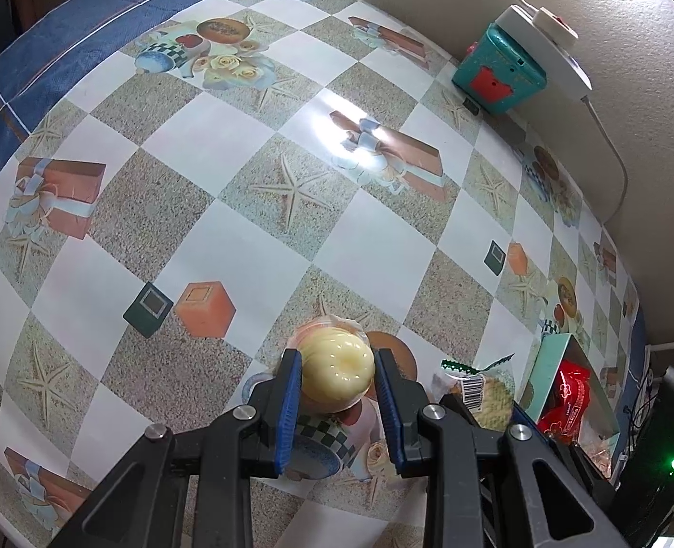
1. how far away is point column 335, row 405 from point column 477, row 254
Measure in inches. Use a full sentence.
The estimated distance from point column 335, row 405 to point column 477, row 254 is 6.2 inches.
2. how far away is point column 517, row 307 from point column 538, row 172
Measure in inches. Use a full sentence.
The estimated distance from point column 517, row 307 to point column 538, row 172 is 7.2 inches.
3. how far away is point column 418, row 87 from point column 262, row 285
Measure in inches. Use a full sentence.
The estimated distance from point column 418, row 87 to point column 262, row 285 is 9.1 inches.
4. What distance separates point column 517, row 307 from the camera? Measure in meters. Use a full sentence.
Looking through the camera, point column 517, row 307 is about 0.214 meters away.
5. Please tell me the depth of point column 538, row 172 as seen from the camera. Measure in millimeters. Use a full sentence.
The estimated depth of point column 538, row 172 from the camera is 276 millimeters.
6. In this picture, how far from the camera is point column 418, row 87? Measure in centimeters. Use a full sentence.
Relative to the camera, point column 418, row 87 sits at a depth of 23.3 centimeters.
